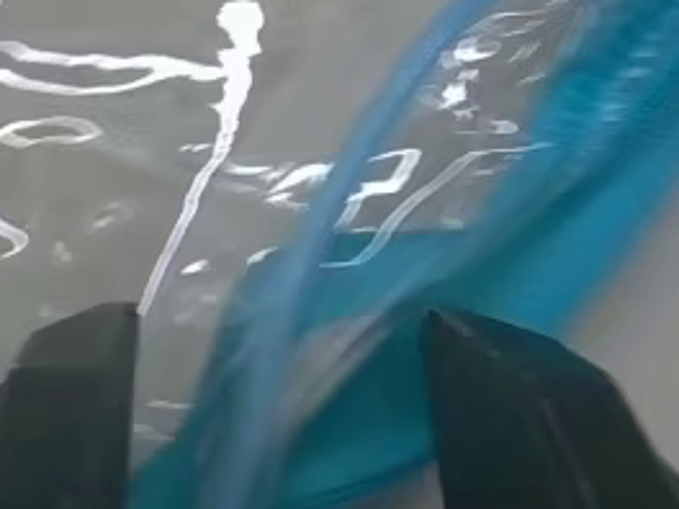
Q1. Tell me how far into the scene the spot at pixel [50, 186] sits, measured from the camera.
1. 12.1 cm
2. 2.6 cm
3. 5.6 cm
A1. 1. 12.1 cm

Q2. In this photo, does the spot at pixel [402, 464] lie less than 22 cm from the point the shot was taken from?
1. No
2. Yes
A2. 2. Yes

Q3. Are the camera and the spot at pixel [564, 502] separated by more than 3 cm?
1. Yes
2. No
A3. 1. Yes

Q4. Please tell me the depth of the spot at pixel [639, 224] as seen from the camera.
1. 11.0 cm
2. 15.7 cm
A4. 1. 11.0 cm

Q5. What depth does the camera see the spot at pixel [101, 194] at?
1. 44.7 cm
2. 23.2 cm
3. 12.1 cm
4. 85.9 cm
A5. 3. 12.1 cm

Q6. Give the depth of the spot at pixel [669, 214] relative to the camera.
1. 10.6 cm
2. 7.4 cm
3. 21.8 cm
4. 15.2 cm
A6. 1. 10.6 cm

